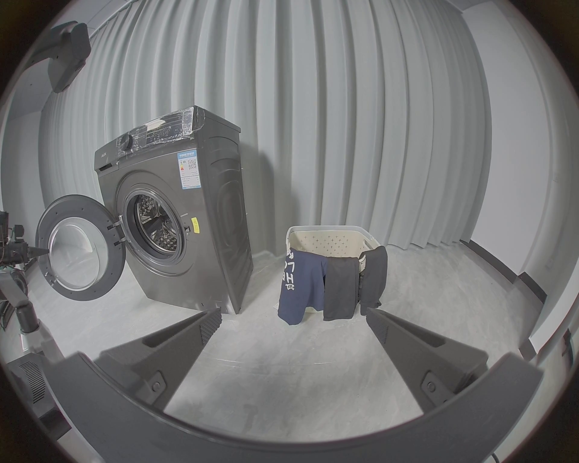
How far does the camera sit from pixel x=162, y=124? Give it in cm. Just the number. 32.6
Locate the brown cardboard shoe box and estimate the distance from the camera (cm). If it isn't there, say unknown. unknown
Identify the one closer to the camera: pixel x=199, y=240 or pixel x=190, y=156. pixel x=190, y=156
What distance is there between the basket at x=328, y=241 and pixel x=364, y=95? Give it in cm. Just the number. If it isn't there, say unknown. 92.6
